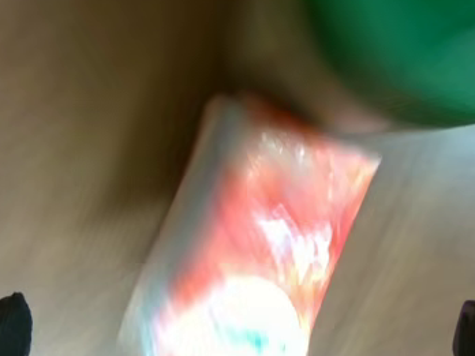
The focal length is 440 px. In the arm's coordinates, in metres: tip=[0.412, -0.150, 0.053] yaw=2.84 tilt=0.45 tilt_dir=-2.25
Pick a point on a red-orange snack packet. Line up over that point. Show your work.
Red-orange snack packet: at (229, 291)
Where the gripper would land: (222, 276)
Error right in the picture ≈ 0.002 m
Error up in the picture ≈ -0.004 m
Picture right, in the arm's axes = (cos(yaw), sin(yaw)) = (cos(2.84), sin(2.84)) = (-0.955, 0.297)
Picture up, in the arm's axes = (-sin(yaw), cos(yaw)) = (-0.297, -0.955)
Move = error right * picture right + error up * picture up = 0.002 * (-0.955, 0.297) + (-0.004) * (-0.297, -0.955) = (-0.001, 0.004) m
New position = tip + move = (0.412, -0.150) + (-0.001, 0.004) = (0.411, -0.146) m
Length of the move = sqrt((-0.001)^2 + 0.004^2) = 0.004 m
Already lined up (within 0.02 m)? 0.004 < 0.02, so yes
